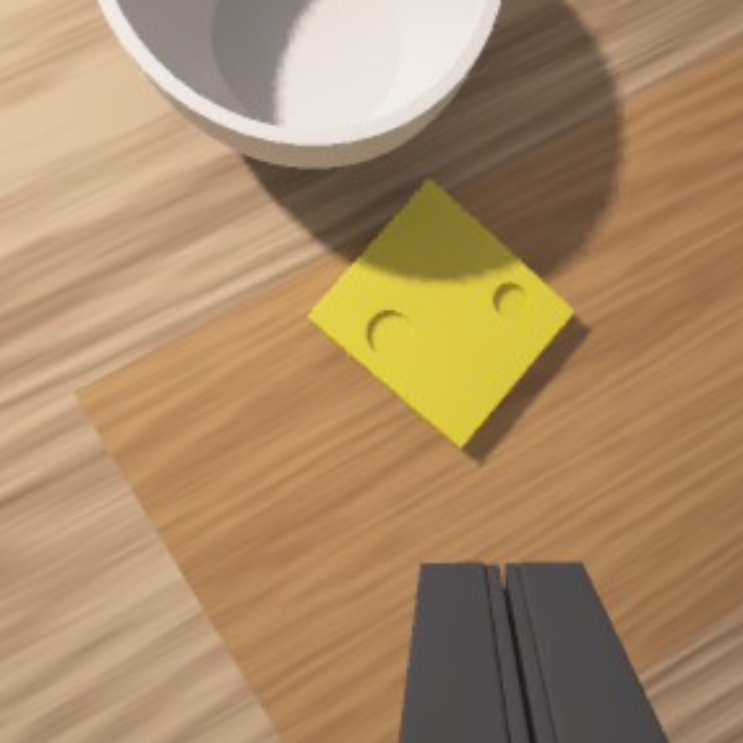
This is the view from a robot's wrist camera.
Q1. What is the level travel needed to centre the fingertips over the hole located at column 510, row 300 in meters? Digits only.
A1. 0.08

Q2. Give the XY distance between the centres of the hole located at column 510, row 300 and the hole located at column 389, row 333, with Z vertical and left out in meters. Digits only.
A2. 0.05

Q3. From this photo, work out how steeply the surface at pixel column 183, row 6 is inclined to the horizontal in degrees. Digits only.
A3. 54

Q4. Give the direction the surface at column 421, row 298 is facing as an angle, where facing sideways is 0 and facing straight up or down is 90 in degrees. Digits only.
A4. 90

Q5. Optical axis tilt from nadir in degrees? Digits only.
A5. 4

